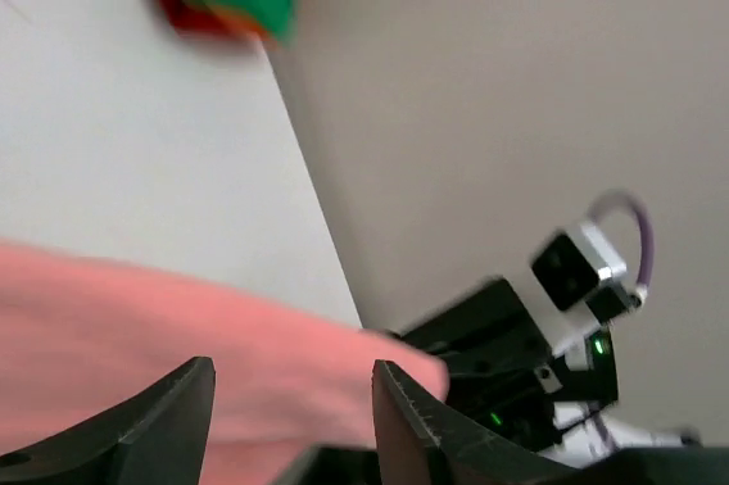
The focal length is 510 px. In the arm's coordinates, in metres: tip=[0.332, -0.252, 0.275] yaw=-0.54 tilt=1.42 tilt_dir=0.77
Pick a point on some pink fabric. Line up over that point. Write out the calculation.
Pink fabric: pixel (100, 361)
Spot straight below the gripper: left of the image
Error right in the image ≈ 0.021 m
Error up in the image ≈ 0.025 m
Image right, in the arm's axes = (cos(yaw), sin(yaw)) = (cos(-0.54), sin(-0.54)) = (0.858, -0.514)
Image up, in the arm's axes = (-sin(yaw), cos(yaw)) = (0.514, 0.858)
Move = error right · image right + error up · image up = 0.021 · (0.858, -0.514) + 0.025 · (0.514, 0.858) = (0.031, 0.011) m
Target = tip + move = (0.332, -0.252) + (0.031, 0.011) = (0.363, -0.241) m
Length of the move = √(0.031² + 0.011²) = 0.033 m
Lined up already (within 0.02 m)? 0.033 ≥ 0.02, so no
